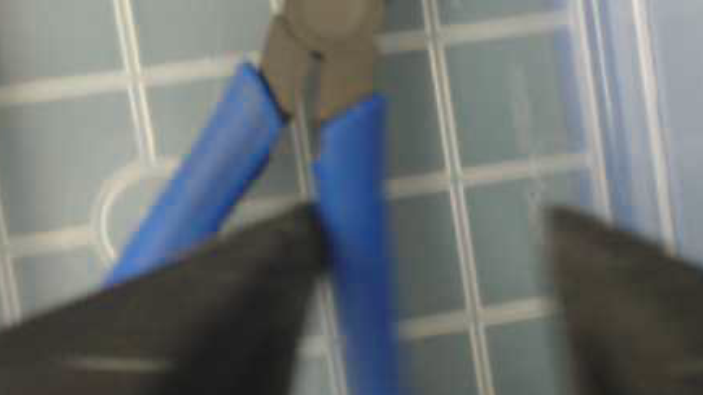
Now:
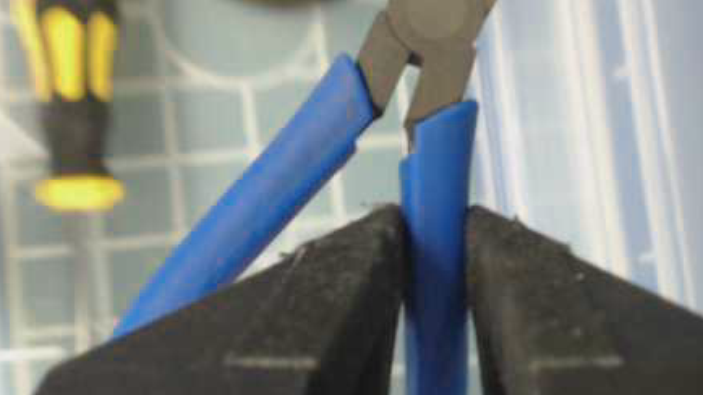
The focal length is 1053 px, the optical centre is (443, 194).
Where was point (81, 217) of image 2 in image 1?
out of view
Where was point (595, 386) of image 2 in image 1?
on the gripper
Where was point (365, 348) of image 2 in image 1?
on the gripper
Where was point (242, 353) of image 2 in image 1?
on the gripper
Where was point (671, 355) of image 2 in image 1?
on the gripper
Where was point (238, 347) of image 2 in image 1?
on the gripper
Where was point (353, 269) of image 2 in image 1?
on the gripper
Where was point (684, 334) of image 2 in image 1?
on the gripper
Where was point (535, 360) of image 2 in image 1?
on the gripper
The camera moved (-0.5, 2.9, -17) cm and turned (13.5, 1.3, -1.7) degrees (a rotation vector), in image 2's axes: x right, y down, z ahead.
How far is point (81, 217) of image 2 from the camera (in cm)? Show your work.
Same point in image 1: out of view, so can't triangulate
Depth by eye ≈ 38.5 cm
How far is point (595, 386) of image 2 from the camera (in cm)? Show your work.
Same point in image 1: it moves with the camera, so can't triangulate
Depth by eye ≈ 8.5 cm
